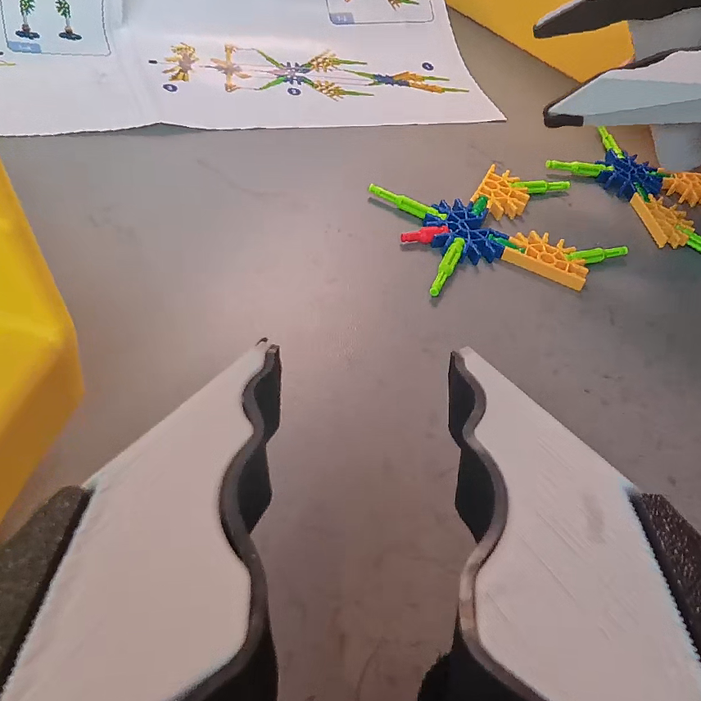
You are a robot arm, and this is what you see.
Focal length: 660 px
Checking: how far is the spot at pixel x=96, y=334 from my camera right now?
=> about 227 mm
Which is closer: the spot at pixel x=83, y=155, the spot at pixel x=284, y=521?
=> the spot at pixel x=284, y=521
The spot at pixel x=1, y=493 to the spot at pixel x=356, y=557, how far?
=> about 93 mm
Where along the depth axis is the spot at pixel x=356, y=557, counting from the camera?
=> about 187 mm
